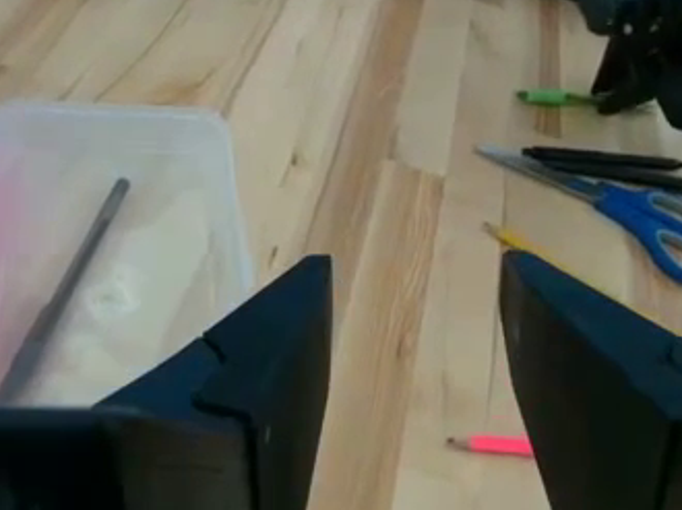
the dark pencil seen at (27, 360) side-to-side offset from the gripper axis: Left 16.8 centimetres
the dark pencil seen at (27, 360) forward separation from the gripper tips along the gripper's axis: 16.8 centimetres
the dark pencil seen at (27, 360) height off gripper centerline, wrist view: Down 13.7 centimetres
